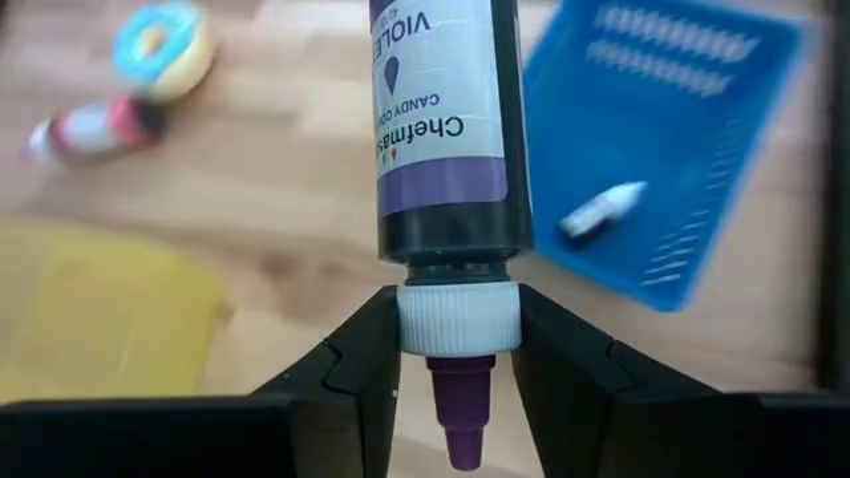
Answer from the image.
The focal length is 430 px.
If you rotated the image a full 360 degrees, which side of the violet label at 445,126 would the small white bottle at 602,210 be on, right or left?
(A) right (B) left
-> (A) right
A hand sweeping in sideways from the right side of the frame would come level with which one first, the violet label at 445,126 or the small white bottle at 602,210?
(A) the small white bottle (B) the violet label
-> (A) the small white bottle
